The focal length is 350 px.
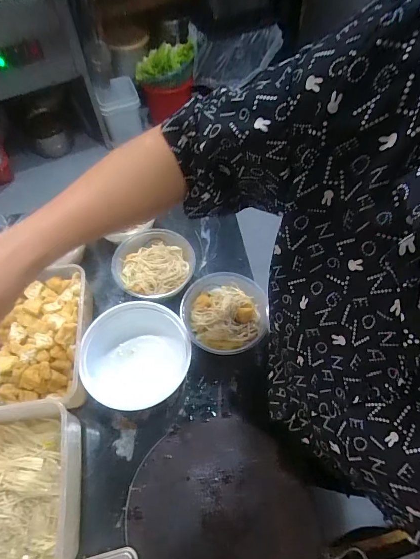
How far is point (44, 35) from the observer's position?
1.187 metres

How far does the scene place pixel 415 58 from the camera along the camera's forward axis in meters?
0.207

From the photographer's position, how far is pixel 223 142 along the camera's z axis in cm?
30.7

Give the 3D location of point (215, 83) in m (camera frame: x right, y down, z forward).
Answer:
(0.023, -0.842, 1.549)

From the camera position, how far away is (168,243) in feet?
2.104

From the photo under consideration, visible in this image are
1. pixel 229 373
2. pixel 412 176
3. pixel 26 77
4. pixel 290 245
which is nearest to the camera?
pixel 412 176

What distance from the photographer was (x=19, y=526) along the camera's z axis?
0.433 metres

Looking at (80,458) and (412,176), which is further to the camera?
(80,458)

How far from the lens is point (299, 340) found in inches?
13.25

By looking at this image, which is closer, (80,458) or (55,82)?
(80,458)

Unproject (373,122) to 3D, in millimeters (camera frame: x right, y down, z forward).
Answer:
(104, -99, 229)

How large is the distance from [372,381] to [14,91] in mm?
1709

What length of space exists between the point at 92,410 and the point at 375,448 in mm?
430

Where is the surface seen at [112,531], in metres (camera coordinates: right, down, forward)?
(-0.134, 0.347, 0.456)

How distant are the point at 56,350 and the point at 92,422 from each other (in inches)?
5.05

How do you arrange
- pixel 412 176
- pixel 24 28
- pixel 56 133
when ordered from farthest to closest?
pixel 56 133
pixel 24 28
pixel 412 176

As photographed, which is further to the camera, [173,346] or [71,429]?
[173,346]

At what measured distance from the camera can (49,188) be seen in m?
1.631

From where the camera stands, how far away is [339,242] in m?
0.282

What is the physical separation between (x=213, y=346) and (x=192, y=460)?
0.555 feet

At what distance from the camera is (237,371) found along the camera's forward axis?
0.576 meters

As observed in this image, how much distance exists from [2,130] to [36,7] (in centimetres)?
70.5

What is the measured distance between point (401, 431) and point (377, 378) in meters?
0.041
